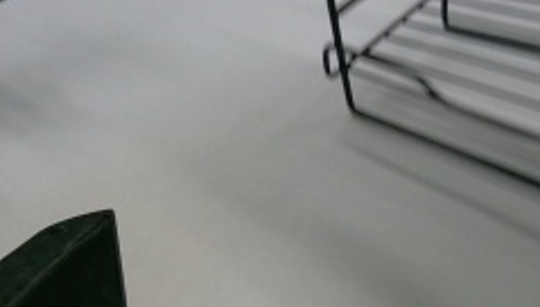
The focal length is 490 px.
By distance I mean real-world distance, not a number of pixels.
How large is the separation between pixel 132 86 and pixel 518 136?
27.2cm

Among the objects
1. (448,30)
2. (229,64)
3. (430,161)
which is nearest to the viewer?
(430,161)

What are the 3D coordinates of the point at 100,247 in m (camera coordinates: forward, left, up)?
(0.084, 0.028, -0.016)

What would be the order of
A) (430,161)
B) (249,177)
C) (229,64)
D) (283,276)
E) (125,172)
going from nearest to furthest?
(283,276), (430,161), (249,177), (125,172), (229,64)

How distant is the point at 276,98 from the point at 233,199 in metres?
0.089

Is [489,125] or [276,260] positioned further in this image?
[489,125]

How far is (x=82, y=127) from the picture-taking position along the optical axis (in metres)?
0.361

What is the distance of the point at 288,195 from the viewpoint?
0.860ft

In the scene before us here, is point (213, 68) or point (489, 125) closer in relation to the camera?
point (489, 125)

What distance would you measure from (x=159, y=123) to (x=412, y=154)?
0.562 ft

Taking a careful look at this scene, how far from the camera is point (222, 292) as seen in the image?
8.98 inches

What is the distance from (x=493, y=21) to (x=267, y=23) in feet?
0.564

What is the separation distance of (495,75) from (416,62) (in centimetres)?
5.2

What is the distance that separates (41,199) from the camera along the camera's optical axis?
312 millimetres

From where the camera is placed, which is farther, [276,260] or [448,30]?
[448,30]

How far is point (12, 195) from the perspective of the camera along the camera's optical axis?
322 millimetres

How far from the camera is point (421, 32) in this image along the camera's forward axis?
34.4cm

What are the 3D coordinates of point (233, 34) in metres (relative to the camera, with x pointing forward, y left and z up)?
(0.406, 0.028, 0.094)

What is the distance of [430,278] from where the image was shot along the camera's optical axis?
0.205m

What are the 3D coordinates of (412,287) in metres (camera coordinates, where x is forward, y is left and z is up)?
(0.204, -0.062, -0.058)

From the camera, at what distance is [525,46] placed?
0.302 metres

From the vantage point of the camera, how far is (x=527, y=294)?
18.8 cm

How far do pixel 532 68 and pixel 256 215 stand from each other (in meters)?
0.188
